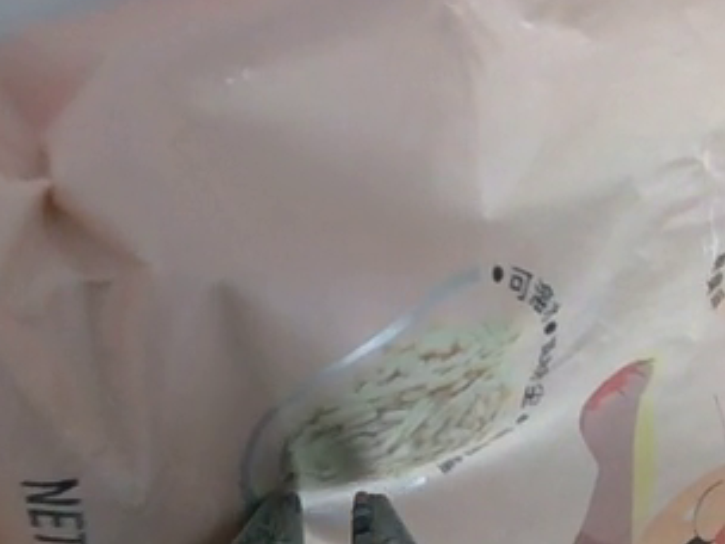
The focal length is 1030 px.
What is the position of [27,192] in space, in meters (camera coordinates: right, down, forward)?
(-0.033, -0.008, 0.101)

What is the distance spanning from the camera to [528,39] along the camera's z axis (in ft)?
0.410

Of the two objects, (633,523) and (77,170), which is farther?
(633,523)

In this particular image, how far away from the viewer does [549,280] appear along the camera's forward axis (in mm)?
139

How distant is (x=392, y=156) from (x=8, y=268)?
0.044 meters

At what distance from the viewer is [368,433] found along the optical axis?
0.439ft

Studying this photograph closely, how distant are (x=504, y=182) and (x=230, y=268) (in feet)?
0.121

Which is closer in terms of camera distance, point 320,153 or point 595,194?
point 320,153

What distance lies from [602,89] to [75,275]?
6.9cm

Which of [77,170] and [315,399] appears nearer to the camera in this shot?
[77,170]

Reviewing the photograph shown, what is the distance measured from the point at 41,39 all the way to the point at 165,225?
22 millimetres

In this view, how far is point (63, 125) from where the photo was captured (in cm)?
10.4

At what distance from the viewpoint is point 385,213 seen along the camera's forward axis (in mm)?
121

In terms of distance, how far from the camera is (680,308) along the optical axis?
163 mm

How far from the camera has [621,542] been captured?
180 millimetres

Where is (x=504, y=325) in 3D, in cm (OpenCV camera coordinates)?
(1.9, 0.7, 13.7)

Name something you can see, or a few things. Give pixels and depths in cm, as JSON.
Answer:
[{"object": "bag", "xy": [463, 172], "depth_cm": 12.4}]

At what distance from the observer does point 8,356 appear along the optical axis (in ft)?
0.339
